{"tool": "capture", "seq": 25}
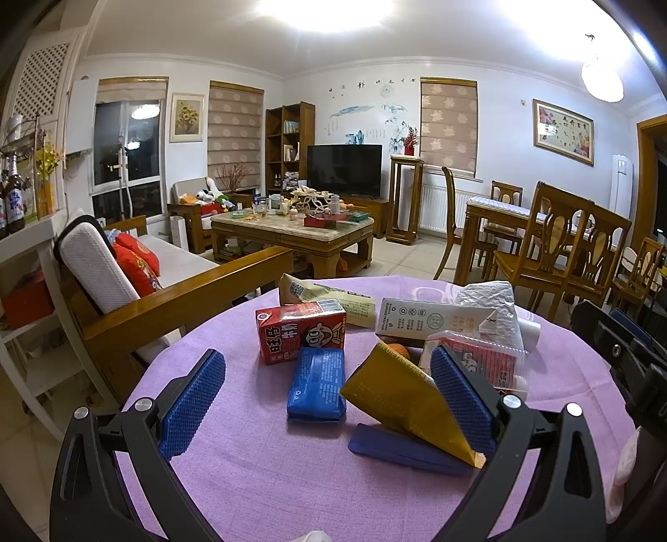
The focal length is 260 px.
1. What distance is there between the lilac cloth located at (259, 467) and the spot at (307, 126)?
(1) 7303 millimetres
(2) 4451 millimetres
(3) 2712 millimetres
2
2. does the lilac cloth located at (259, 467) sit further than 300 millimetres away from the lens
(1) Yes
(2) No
2
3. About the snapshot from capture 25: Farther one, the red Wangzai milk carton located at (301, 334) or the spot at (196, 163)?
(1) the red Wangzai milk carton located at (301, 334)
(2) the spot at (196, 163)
2
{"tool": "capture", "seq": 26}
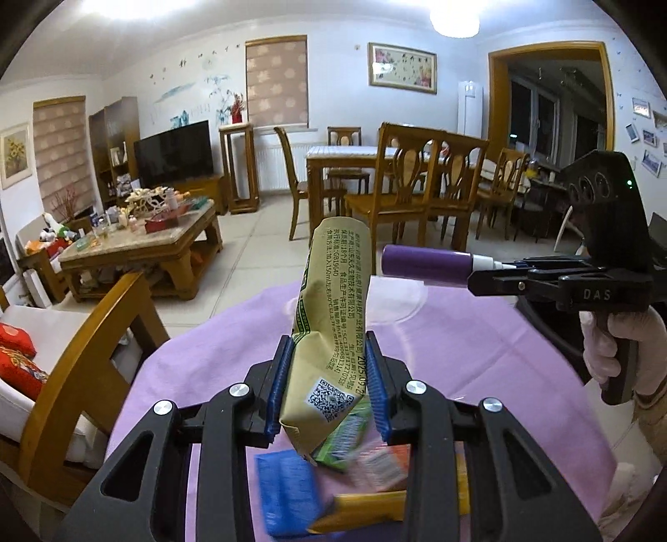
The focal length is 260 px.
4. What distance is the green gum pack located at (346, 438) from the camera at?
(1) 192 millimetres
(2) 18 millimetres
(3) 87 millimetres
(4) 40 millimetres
1
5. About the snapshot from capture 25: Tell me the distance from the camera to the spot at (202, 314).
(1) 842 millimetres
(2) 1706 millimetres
1
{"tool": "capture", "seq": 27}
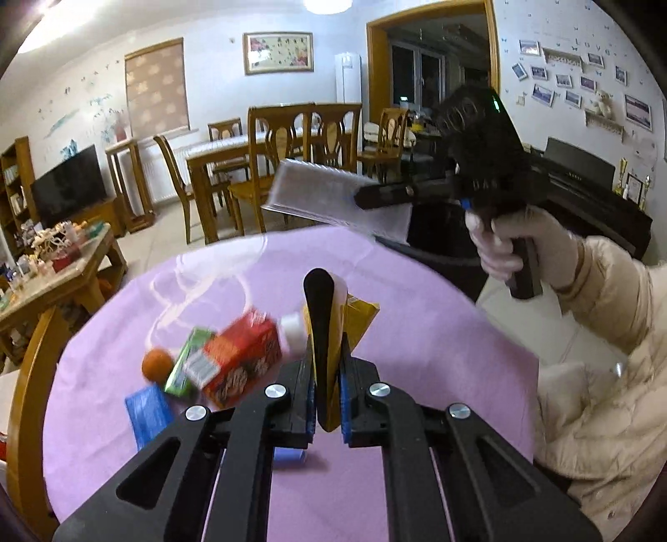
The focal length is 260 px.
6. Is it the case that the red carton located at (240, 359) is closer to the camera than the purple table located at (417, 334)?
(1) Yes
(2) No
1
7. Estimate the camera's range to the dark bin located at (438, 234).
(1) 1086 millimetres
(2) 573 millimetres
2
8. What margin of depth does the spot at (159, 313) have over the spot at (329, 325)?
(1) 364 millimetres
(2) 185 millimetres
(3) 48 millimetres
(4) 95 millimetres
2
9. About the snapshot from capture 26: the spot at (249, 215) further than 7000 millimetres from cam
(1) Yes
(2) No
2
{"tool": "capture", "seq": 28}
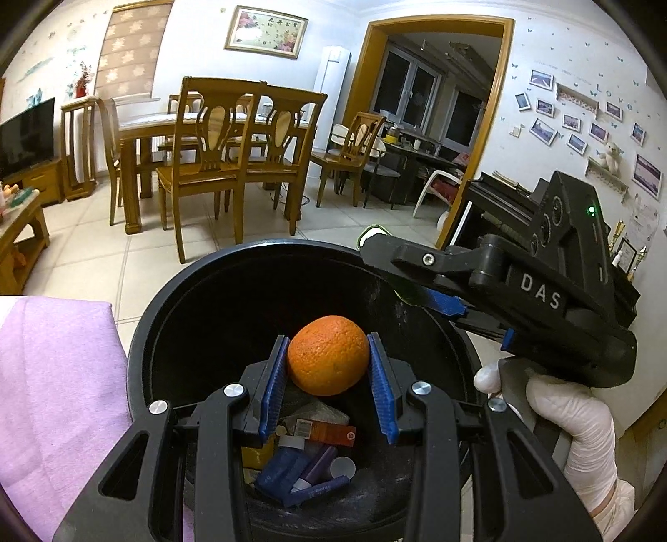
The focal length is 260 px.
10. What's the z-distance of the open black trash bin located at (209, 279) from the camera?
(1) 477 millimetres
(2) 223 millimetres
2
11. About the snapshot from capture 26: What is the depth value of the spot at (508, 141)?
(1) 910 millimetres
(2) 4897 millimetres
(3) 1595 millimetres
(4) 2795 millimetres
4
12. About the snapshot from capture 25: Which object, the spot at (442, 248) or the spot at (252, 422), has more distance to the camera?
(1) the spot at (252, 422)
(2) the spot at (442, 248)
2
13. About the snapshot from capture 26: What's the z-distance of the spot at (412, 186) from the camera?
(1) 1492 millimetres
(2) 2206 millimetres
1
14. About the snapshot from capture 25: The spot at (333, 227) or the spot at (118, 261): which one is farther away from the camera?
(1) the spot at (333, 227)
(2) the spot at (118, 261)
1
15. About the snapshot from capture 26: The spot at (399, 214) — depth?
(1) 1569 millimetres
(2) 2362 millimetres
1
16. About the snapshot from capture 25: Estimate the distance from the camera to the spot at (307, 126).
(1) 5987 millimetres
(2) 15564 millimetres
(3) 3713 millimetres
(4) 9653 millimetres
3
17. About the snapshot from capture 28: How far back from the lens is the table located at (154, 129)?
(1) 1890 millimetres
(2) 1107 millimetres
2
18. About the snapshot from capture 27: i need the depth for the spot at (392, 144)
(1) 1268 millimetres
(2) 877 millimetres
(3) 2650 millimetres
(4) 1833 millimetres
3
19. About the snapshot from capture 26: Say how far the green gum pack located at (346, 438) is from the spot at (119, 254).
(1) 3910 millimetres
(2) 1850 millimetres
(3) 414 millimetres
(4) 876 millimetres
2
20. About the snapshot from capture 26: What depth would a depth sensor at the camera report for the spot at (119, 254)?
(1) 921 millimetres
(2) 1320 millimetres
2
